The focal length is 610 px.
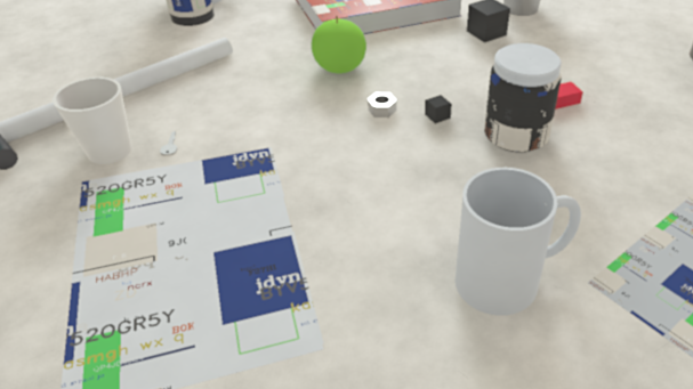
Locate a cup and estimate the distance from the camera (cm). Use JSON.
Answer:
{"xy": [98, 122], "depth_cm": 69.8}

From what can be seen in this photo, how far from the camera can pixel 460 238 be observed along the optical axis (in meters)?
0.528

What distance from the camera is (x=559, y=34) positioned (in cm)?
93.0

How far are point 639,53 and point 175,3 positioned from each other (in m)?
0.711

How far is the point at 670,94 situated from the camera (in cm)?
79.3

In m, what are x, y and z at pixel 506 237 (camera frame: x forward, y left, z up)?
(0.478, -0.127, -0.035)

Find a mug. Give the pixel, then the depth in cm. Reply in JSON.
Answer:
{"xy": [507, 253], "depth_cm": 49.0}

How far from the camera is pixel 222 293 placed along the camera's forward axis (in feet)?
1.920

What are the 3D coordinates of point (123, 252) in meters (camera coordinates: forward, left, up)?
(0.633, 0.217, -0.057)

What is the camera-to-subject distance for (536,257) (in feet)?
1.641

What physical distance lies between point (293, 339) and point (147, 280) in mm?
161

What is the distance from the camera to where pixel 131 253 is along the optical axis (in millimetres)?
631

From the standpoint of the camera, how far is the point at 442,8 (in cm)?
97.0

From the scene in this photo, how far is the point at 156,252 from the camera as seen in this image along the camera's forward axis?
63.0 cm
